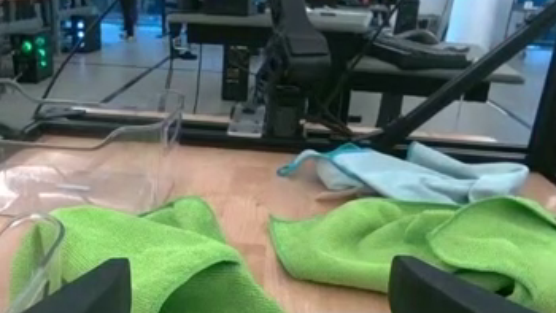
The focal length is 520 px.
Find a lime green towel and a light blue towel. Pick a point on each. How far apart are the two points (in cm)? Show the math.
Lime green towel: pixel (496, 242), depth ≈ 41.1 cm
Light blue towel: pixel (429, 178), depth ≈ 58.7 cm
Gap in the image plane ≈ 6.0 cm
Depth gap = 58.7 - 41.1 = 17.6 cm
Straight-line distance = √(gap in the image plane² + depth gap²) = √(6.0² + 17.6²) = 18.6 cm
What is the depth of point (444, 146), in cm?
76.1
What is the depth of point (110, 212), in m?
0.400
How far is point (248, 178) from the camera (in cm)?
64.9
